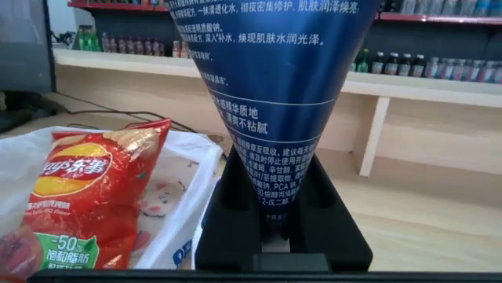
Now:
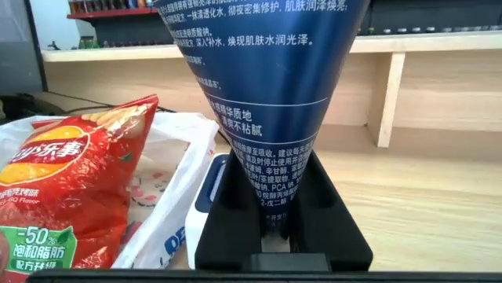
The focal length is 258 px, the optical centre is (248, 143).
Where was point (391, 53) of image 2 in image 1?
[377, 97]
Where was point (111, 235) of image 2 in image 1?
[125, 244]
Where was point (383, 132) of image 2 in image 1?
[366, 162]
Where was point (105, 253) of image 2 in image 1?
[120, 260]
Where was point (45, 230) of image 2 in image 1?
[74, 239]
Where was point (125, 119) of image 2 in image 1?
[142, 141]
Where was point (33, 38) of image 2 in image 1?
[47, 41]
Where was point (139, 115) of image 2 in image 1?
[154, 137]
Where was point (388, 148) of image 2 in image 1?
[369, 178]
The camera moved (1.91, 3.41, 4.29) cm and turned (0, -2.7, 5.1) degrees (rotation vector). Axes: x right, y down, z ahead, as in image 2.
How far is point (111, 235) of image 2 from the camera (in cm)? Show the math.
Same point in image 1: (125, 244)
Lens distortion: small
With the camera's turn undone = (125, 244) rotated by (0, 2.7, -5.1) degrees = (149, 252)
Disparity in x = 149 - 111 = 38 px
Pixels from centre = 149 - 248 = -99 px
Depth = (focal length * move right - pixels from centre * move ahead) / disparity = (258 * 1.91 - (-99) * 4.29) / 38 = (492.78 - (-424.71)) / 38 = 917.49 / 38 = 24.1 cm
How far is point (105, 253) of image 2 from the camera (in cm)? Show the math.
Same point in image 1: (120, 260)
Lens distortion: small
With the camera's turn undone = (120, 260) rotated by (0, 2.7, -5.1) degrees = (145, 268)
Disparity in x = 145 - 105 = 40 px
Pixels from centre = 145 - 248 = -103 px
Depth = (focal length * move right - pixels from centre * move ahead) / disparity = (258 * 1.91 - (-103) * 4.29) / 40 = (492.78 - (-441.87)) / 40 = 934.65 / 40 = 23.4 cm
